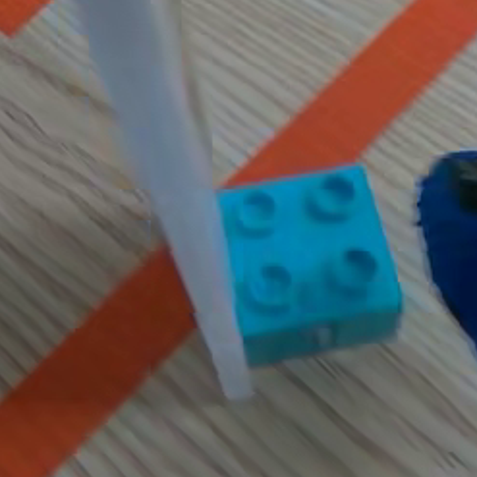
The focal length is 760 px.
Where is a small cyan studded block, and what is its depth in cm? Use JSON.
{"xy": [309, 255], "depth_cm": 14.1}
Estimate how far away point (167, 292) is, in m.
0.168
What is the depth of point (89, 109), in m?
0.198
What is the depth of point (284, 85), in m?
0.194
